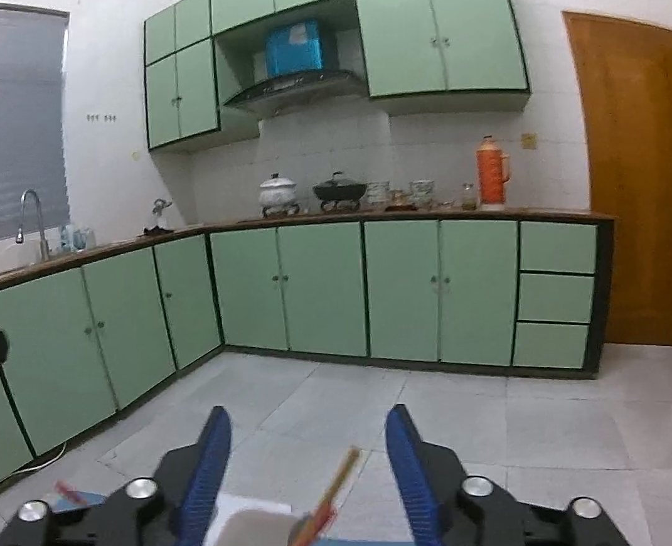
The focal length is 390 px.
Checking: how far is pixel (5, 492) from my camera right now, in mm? 876 mm or so.
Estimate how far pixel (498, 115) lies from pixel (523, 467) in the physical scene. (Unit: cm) About 183.1 cm apart.
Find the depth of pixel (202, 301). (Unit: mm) It's about 2151 mm away.
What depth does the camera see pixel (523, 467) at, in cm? Close to 107.2 cm.
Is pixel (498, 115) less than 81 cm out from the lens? Nope
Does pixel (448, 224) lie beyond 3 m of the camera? Nope
